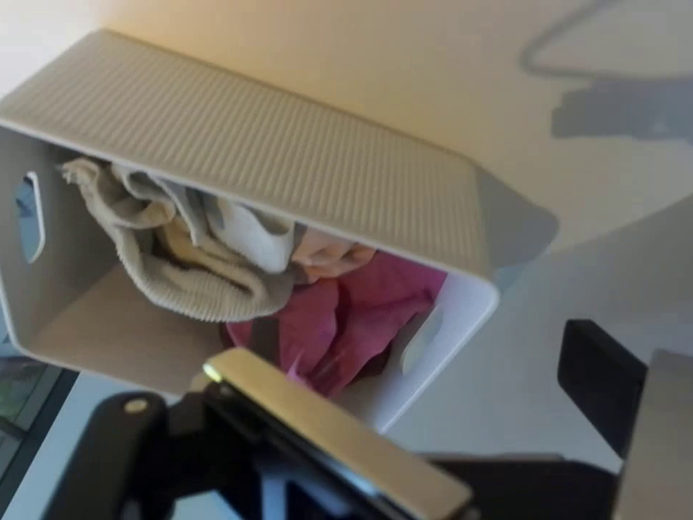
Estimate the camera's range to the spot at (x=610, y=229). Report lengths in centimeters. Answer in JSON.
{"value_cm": 52.9}

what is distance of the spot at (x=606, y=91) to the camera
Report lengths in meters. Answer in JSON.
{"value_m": 0.431}

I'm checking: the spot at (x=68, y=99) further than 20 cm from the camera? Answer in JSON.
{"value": true}

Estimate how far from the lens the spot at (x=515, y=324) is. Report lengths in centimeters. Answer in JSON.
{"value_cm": 67.1}

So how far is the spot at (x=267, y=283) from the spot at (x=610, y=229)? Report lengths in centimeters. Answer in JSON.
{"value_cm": 33.8}

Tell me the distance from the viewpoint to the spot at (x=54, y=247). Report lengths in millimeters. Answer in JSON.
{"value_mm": 477}

